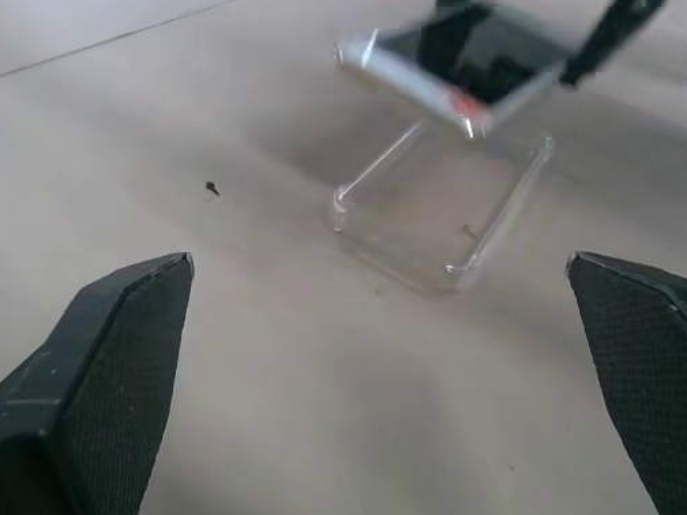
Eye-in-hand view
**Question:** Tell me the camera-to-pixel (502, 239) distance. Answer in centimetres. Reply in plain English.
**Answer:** Pixel (502, 239) is at a depth of 19.7 cm.

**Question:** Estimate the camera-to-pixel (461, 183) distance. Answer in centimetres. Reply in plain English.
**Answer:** Pixel (461, 183) appears at a camera distance of 21.6 cm.

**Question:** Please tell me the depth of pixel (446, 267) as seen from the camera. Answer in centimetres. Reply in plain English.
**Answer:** The estimated depth of pixel (446, 267) from the camera is 18.1 cm.

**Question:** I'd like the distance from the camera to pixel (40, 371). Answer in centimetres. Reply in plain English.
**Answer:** Pixel (40, 371) lies at roughly 6.1 cm from the camera.

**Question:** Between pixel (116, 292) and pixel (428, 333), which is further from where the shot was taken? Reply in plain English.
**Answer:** From the camera's viewpoint, the farther of pixel (428, 333) and pixel (116, 292) is pixel (428, 333).

